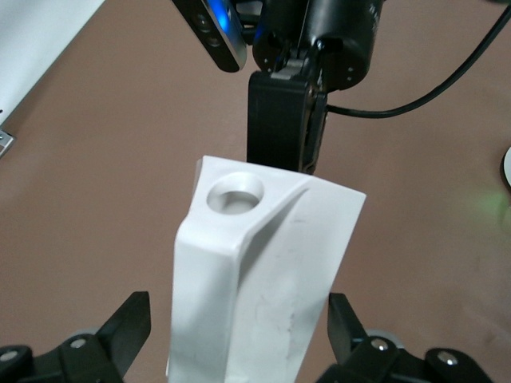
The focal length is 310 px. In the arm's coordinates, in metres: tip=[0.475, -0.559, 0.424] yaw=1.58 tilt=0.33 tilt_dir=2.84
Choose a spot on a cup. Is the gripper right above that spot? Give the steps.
Cup: at (263, 279)
Where the gripper would land: (238, 311)
Offset right in the image ~ 0.011 m
Offset up in the image ~ 0.017 m
Image right, in the arm's axes = (cos(yaw), sin(yaw)) = (cos(1.58), sin(1.58)) = (-0.009, 1.000)
Image up, in the arm's axes = (-sin(yaw), cos(yaw)) = (-1.000, -0.009)
Move = offset right * image right + offset up * image up = 0.011 * (-0.009, 1.000) + 0.017 * (-1.000, -0.009) = (-0.017, 0.011) m
New position = tip + move = (0.475, -0.559) + (-0.017, 0.011) = (0.458, -0.548) m
Length of the move = sqrt((-0.017)**2 + 0.011**2) = 0.02025 m
Lined up (within 0.02 m)? 0.02025 >= 0.02, so no
